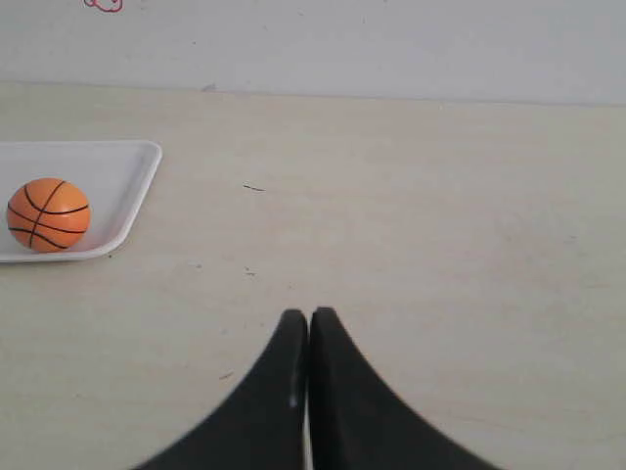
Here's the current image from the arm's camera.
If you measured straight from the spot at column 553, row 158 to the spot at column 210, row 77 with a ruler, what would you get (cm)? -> Somewhere around 43.9 cm.
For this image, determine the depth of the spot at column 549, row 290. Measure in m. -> Roughly 0.366 m from the viewpoint.
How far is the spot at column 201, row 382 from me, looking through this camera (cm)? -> 30.4 cm or so.
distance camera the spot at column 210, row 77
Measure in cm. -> Depth: 66.1 cm.
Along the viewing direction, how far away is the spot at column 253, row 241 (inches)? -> It's 16.3 in away.
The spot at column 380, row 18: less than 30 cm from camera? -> no
